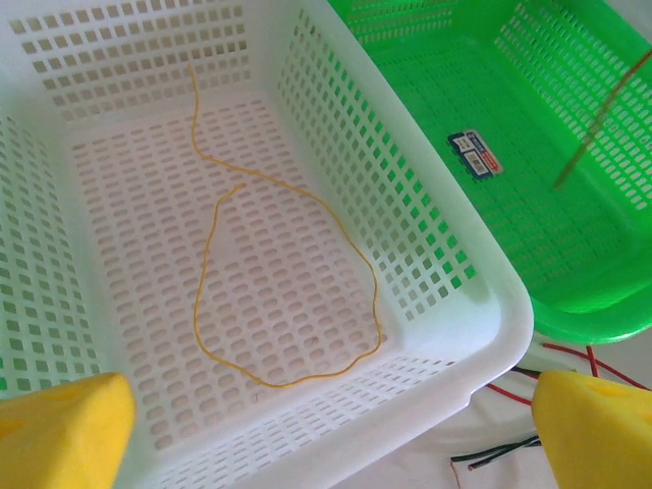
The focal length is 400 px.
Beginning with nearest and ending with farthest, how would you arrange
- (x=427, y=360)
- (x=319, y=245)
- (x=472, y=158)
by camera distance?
(x=427, y=360), (x=319, y=245), (x=472, y=158)

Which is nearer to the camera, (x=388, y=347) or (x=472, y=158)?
(x=388, y=347)

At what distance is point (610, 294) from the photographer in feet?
0.885

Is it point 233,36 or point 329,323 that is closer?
point 329,323

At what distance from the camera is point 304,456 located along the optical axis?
168 millimetres

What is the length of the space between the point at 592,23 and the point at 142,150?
0.420m

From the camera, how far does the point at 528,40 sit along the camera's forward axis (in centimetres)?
41.7

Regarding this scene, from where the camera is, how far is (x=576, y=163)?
15.62 inches

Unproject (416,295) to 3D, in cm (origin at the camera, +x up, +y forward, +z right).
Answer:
(-3.6, 27.7, 6.2)

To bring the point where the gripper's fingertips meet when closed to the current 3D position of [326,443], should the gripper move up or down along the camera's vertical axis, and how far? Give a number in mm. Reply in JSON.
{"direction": "down", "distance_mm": 51}

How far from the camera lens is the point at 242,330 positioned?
28.4 centimetres

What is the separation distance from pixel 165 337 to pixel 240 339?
51 mm

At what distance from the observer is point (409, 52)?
440 mm

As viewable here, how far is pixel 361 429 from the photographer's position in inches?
6.86

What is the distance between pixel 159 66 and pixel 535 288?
36.5cm

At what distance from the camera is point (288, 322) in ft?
0.952

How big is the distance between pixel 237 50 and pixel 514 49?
0.971 feet

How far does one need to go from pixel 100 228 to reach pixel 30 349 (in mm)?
123

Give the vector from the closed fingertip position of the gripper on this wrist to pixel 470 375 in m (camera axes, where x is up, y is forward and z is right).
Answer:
(-0.028, 0.097, 0.067)

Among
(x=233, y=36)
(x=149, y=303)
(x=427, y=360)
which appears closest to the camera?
(x=427, y=360)

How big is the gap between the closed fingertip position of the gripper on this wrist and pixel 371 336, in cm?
20.5

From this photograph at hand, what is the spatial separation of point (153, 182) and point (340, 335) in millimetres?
195

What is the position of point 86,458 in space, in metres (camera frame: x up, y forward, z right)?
(-0.043, 0.079, -0.048)

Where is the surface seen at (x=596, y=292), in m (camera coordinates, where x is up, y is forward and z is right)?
(-0.036, 0.291, 0.198)

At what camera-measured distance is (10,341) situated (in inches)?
7.54

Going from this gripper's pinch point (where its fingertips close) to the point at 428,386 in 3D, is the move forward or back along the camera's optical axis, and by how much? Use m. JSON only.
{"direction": "forward", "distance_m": 0.095}

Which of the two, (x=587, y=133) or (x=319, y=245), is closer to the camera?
(x=319, y=245)
